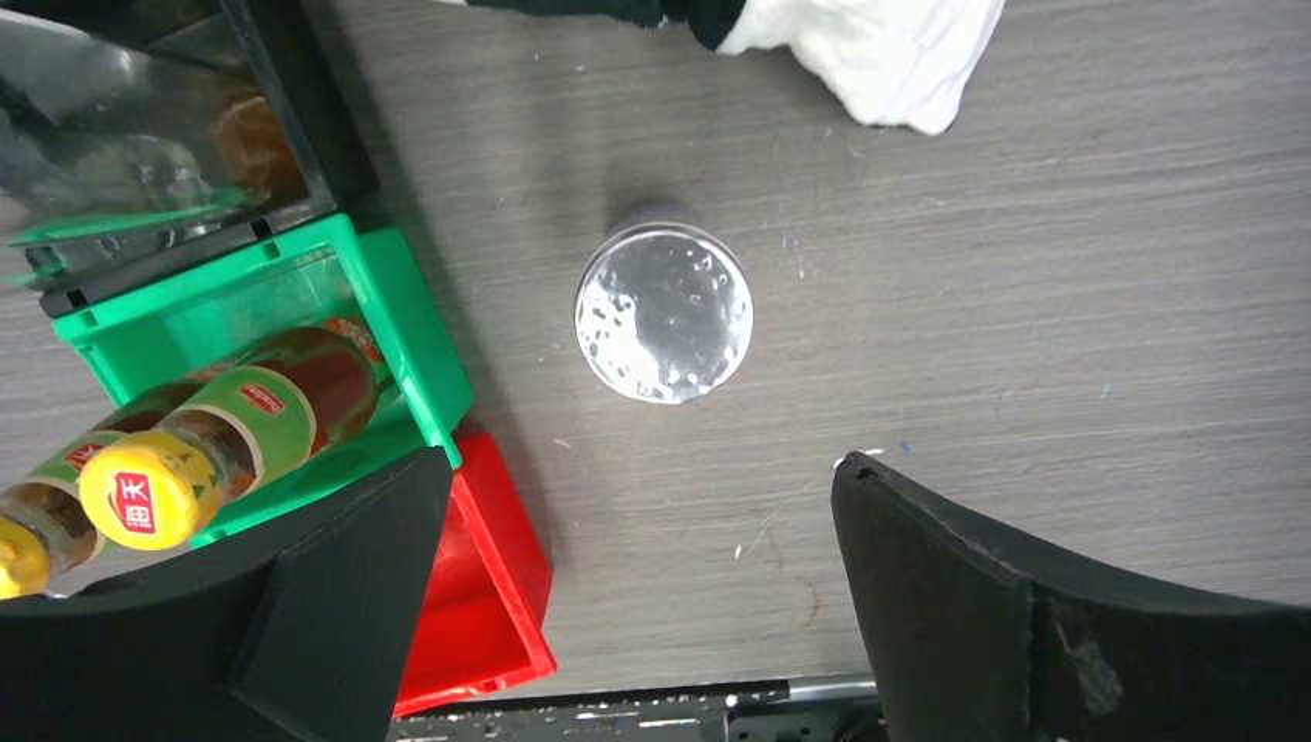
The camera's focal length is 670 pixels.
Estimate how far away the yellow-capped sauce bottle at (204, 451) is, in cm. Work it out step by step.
Actual size ≈ 12.2 cm
Endpoints: (93, 520), (376, 346)
Size in the image = sqrt((376 - 93)^2 + (520 - 346)^2) = 332 px
Distance = focal length * actual size / size in the image = 670 * 12.2 / 332 = 24.6 cm
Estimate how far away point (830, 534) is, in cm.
39.9
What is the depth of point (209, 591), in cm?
7.0
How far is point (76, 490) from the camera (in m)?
0.217
